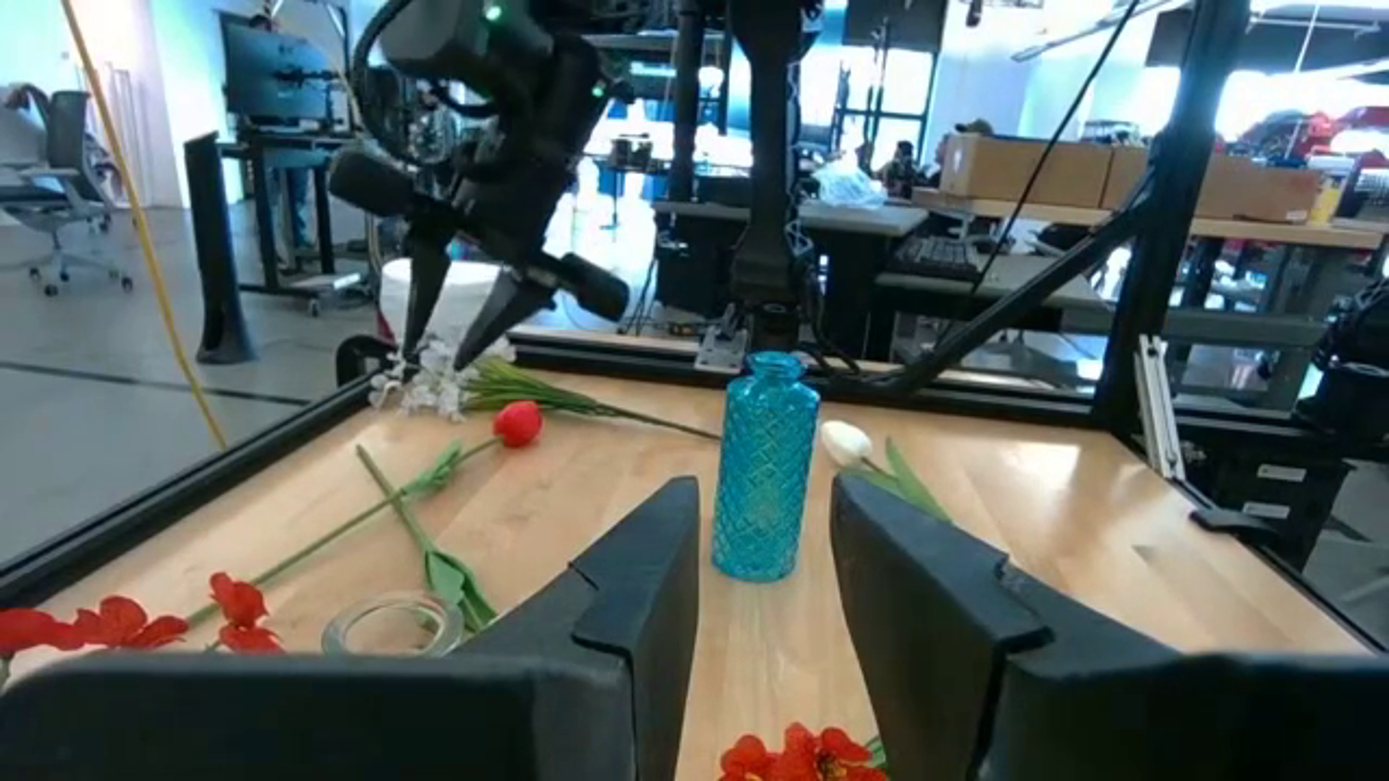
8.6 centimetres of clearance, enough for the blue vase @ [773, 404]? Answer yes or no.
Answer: yes
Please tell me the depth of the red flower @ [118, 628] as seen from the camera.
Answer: Maybe 24.1 centimetres.
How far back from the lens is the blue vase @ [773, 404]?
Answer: 39.2 centimetres.
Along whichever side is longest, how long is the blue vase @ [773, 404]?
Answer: Probably 13.7 centimetres.
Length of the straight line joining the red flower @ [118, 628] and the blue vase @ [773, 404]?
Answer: approx 29.5 centimetres
